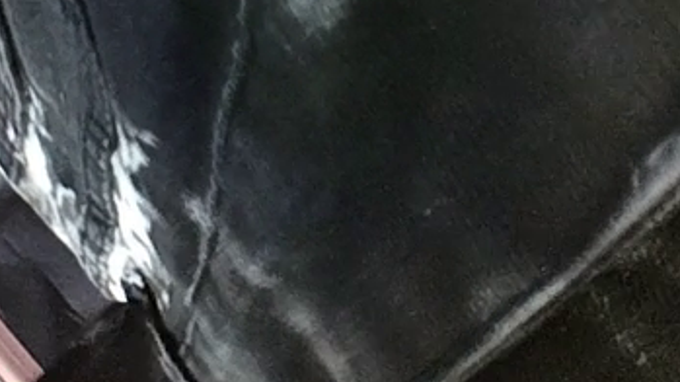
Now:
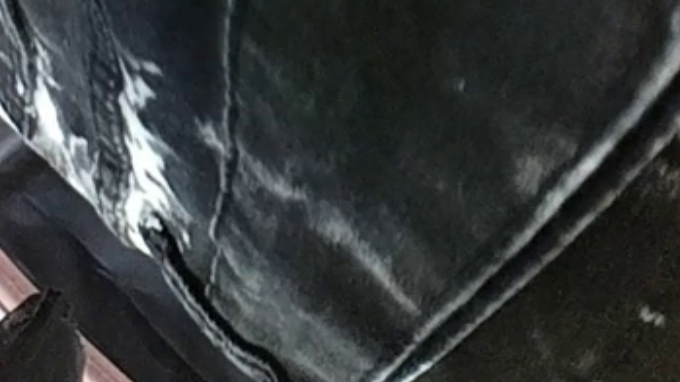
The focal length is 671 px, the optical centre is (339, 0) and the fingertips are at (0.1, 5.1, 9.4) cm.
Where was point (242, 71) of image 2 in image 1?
[228, 161]
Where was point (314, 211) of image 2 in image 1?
[280, 301]
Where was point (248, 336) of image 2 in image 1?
out of view
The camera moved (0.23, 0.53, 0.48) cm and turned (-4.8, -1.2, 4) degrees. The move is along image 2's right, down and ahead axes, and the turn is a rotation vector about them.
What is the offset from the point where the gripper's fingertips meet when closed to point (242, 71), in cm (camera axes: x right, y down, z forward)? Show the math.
Match in image 1: (228, 161)
Lens distortion: too large to triangulate
Estimated depth ≈ 8.2 cm
Right of the camera = (x - centre x) * depth / focal length = (242 - 339) * 8.2 / 671 = -1.2 cm
Down from the camera = (y - centre y) * depth / focal length = (71 - 0) * 8.2 / 671 = 0.9 cm
From the fingertips = (right, down, depth) - fingertips = (-1.2, 0.9, 8.2) - (0.1, 5.1, 9.4) = (-1.3, -4.2, -1.2) cm
If I closed now, would that point be between the fingertips? no
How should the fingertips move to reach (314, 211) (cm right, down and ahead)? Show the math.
Match in image 1: (280, 301)
Lens distortion: significant, but it mostly cancels in the depth
Corrected for the turn = (280, 301) rotated by (4.8, 1.2, -4) degrees = (314, 238)
Disparity in y = 238 - 211 = 27 px
Pixels from centre = 238 - 0 = 238 px
Depth = (focal length * move down - pixels from centre * move ahead) / disparity = (671 * 0.53 - 238 * 0.48) / 27 = (355.63 - 114.24) / 27 = 241.39 / 27 = 8.9 cm
Right of the camera = (x - centre x) * depth / focal length = (314 - 339) * 8.9 / 671 = -0.3 cm
Down from the camera = (y - centre y) * depth / focal length = (211 - 0) * 8.9 / 671 = 2.8 cm
From the fingertips = (right, down, depth) - fingertips = (-0.3, 2.8, 8.9) - (0.1, 5.1, 9.4) = (-0.4, -2.3, -0.5) cm
If I closed now, would that point be between the fingertips? no
